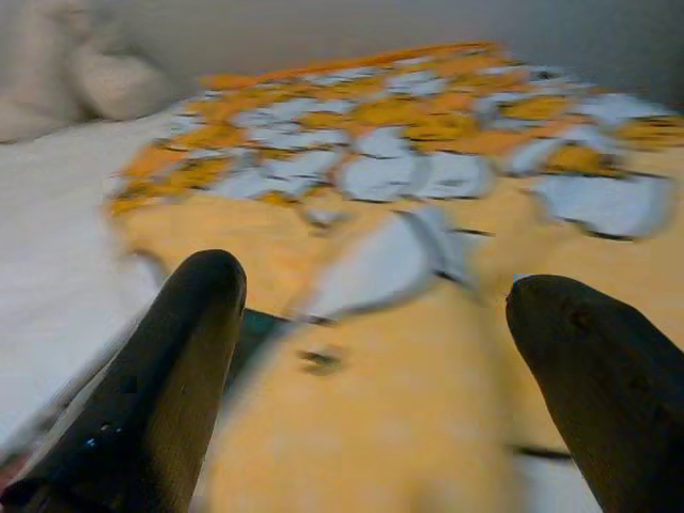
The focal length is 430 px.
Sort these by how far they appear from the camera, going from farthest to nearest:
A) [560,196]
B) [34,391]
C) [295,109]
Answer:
[295,109] → [560,196] → [34,391]

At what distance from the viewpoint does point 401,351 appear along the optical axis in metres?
0.219

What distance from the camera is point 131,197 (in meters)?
0.501

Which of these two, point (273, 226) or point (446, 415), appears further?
point (273, 226)

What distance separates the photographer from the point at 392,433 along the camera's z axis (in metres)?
0.188

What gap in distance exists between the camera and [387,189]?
0.485 meters

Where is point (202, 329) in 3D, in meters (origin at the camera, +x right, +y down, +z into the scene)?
(-0.024, 0.013, 0.075)

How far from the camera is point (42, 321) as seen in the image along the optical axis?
39.8cm

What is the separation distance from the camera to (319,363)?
22.6cm

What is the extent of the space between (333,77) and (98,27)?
22.21 inches

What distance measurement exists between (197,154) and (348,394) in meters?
0.597

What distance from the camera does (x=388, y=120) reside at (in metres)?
0.709

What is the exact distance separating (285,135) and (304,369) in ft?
1.880

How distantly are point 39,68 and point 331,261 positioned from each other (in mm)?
1086

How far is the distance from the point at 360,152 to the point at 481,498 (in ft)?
1.616

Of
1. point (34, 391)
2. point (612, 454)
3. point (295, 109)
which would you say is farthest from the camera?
point (295, 109)

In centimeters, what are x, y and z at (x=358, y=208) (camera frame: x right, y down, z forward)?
(1.7, -4.5, 42.9)

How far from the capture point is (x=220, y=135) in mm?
785

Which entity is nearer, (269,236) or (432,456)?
(432,456)

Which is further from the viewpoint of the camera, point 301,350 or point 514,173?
point 514,173

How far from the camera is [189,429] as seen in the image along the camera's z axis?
70 millimetres

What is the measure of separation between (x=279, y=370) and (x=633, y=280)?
247 mm

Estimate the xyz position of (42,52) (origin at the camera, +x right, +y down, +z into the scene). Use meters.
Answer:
(-0.688, -0.464, 0.997)
